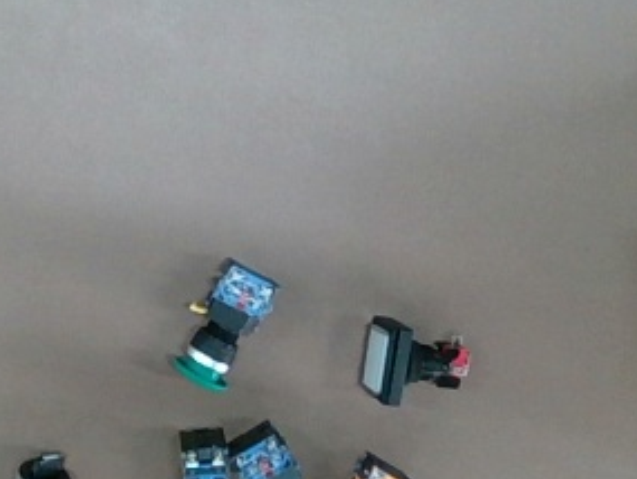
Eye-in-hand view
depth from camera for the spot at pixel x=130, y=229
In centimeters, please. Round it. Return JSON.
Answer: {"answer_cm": 53}
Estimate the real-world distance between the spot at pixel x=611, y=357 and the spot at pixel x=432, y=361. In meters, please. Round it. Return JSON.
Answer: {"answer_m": 0.13}
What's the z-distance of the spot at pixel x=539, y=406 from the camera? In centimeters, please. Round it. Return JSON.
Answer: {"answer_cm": 60}
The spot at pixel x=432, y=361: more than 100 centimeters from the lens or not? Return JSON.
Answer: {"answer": false}
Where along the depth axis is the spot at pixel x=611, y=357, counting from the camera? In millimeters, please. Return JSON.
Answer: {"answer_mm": 604}
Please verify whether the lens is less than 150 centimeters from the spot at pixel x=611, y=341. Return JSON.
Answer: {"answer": true}
